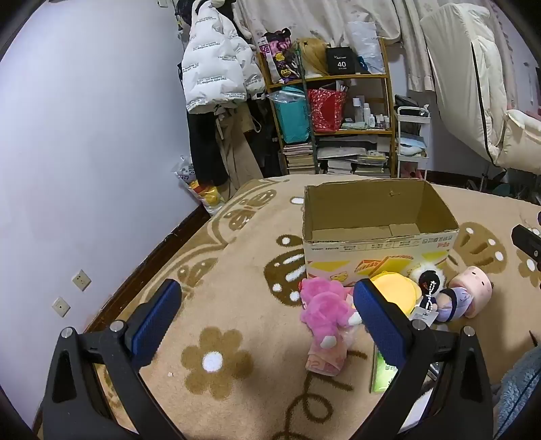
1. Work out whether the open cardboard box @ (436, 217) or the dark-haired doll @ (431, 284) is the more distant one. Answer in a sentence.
In this photo, of the open cardboard box @ (436, 217) and the dark-haired doll @ (431, 284), the more distant one is the open cardboard box.
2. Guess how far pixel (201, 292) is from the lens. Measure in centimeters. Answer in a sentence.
Pixel (201, 292) appears at a camera distance of 35.8 centimeters.
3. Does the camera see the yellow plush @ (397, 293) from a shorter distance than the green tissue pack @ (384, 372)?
No
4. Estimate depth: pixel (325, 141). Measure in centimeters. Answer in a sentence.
The distance from the camera to pixel (325, 141) is 115.2 centimeters.
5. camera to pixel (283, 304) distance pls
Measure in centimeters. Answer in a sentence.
The camera sees pixel (283, 304) at a depth of 31.5 centimeters.
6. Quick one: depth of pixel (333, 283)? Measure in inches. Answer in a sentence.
The z-distance from the camera to pixel (333, 283) is 11.0 inches.
